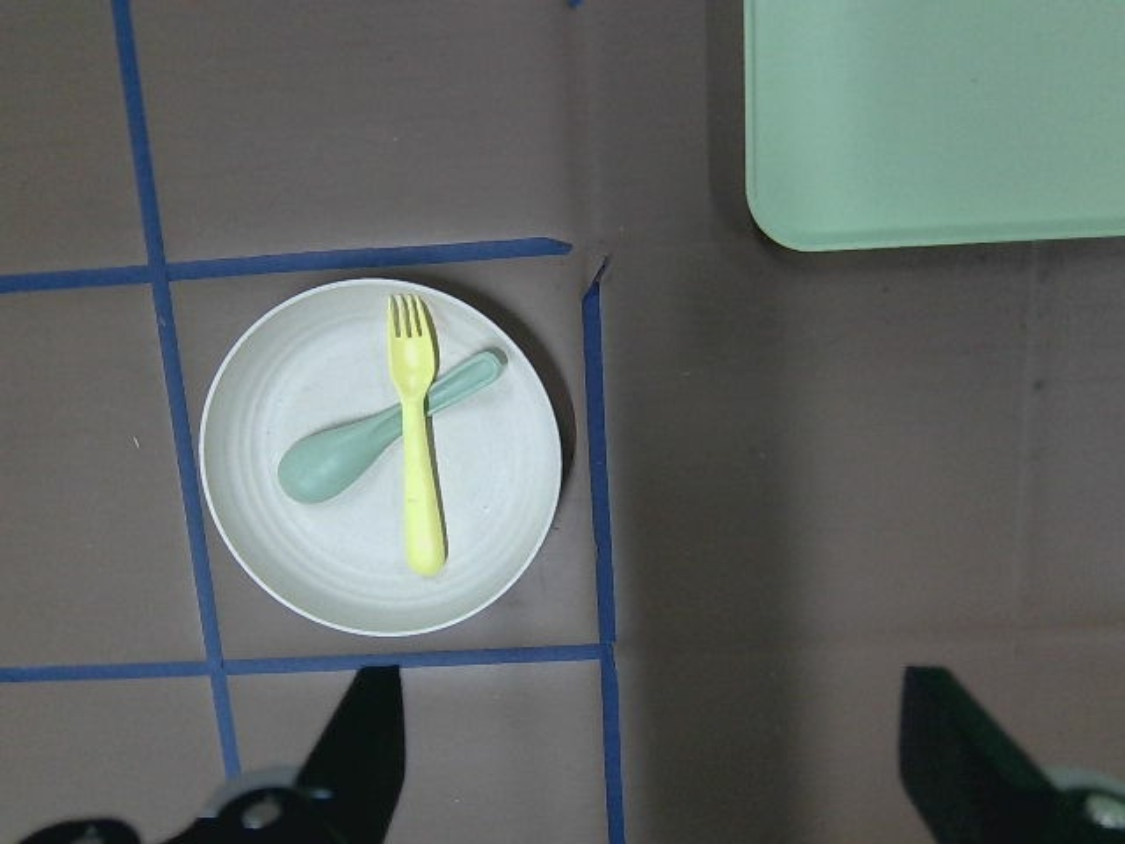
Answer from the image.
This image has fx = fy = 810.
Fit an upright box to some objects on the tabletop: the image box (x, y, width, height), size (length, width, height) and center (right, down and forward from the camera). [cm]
1. white plate: [199, 278, 362, 359]; [20.1, 19.9, 1.6]; [-10.4, 2.3, 46.6] cm

